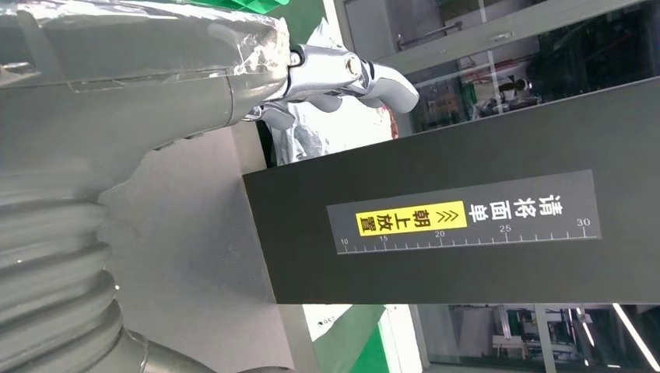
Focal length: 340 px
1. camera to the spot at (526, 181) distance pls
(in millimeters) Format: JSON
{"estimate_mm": 229}
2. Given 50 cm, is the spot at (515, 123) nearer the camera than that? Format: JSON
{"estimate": true}
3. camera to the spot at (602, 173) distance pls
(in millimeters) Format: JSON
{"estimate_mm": 210}
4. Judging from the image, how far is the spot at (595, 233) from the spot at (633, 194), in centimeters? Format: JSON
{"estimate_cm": 3.2}
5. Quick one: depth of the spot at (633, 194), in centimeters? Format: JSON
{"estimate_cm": 20.5}
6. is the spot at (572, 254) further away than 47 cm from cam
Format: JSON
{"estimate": false}
